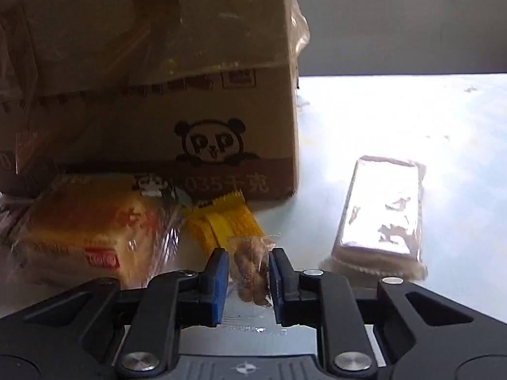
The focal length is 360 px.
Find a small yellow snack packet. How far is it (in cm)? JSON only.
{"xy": [228, 216], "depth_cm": 22.8}
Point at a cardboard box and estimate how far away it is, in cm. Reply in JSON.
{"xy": [128, 28], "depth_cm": 19.5}
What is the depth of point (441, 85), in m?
0.397
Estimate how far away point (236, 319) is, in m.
0.162
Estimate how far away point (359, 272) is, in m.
0.176
